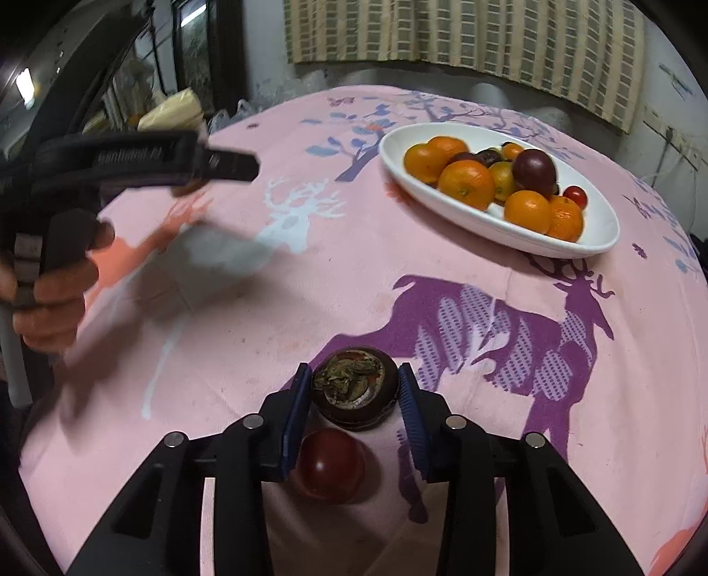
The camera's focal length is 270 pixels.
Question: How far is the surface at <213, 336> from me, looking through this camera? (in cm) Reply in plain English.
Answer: The z-distance from the camera to the surface at <213, 336> is 14.6 cm.

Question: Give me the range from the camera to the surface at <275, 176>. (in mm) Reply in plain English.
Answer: The distance between the lens and the surface at <275, 176> is 258 mm.

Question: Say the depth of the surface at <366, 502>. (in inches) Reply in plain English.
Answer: The estimated depth of the surface at <366, 502> from the camera is 3.6 in.

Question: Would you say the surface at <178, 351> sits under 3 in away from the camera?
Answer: no

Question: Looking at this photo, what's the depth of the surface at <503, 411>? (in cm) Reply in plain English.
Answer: Looking through the camera, the surface at <503, 411> is about 11.2 cm away.

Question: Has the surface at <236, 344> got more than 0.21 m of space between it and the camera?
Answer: no

